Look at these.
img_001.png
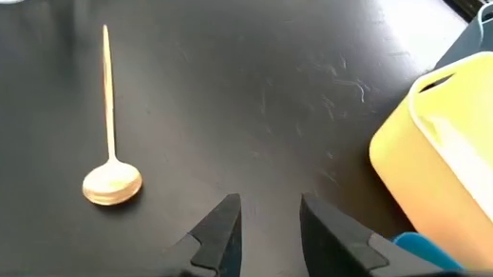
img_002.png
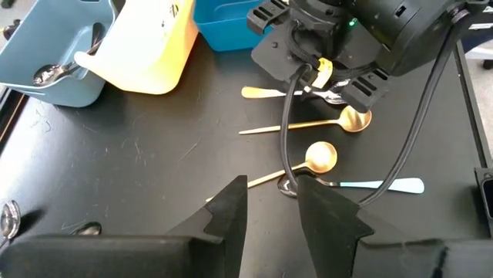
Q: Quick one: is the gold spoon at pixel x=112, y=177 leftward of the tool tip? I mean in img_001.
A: yes
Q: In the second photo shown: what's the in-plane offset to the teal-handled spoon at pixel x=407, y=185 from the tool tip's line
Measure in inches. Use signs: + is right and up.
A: (7, -4)
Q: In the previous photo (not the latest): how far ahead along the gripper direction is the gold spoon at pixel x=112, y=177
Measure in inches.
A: 4
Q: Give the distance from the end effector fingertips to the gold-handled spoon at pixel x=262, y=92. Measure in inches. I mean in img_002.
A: 11
